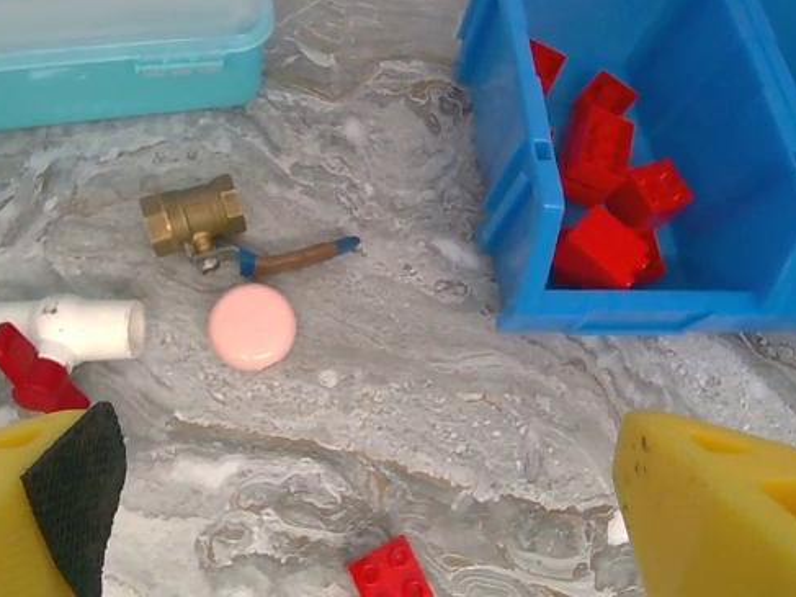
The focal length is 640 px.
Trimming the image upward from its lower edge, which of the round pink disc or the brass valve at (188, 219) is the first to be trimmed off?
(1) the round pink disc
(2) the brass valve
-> (1) the round pink disc
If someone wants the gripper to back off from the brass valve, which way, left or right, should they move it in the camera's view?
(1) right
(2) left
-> (1) right
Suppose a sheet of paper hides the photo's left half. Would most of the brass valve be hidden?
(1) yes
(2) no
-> (1) yes
